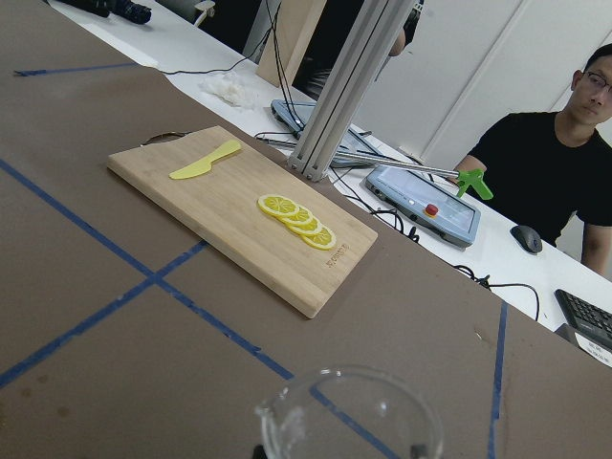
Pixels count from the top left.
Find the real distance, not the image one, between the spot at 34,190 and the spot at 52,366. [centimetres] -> About 23 cm.
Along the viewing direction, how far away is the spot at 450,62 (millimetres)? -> About 2358 mm.
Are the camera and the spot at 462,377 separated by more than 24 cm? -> Yes.
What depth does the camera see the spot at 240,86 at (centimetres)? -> About 117 cm.
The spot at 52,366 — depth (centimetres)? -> About 35 cm.
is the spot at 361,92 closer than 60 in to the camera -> Yes.
